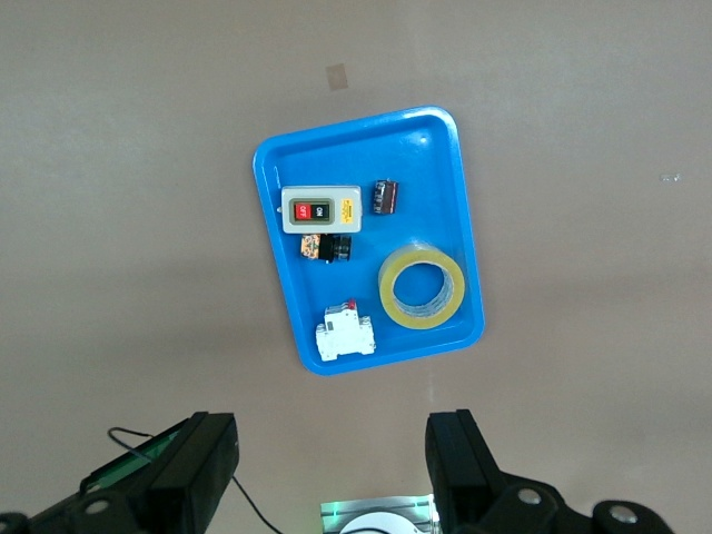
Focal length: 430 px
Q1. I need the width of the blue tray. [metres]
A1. Approx. 0.265 m.

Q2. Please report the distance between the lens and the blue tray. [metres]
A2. Approx. 0.552 m.

